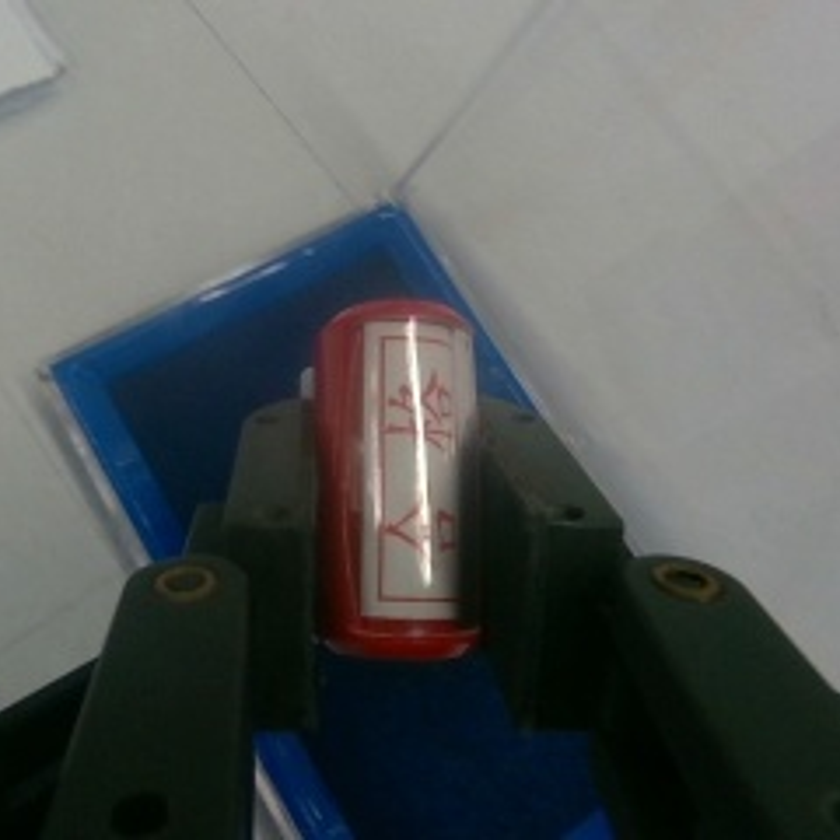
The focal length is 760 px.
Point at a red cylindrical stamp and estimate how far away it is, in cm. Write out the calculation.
Location: (397, 372)
Endpoints: (394, 302), (398, 655)
Span in pixels = sqrt((398 - 394)^2 + (655 - 302)^2) = 353 px
True span ≈ 4.4 cm
Depth = focal length * true span / span in pixels = 760 * 4.4 / 353 = 9.5 cm
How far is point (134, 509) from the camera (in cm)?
14.4
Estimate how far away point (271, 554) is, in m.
0.076
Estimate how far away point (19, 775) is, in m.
0.063
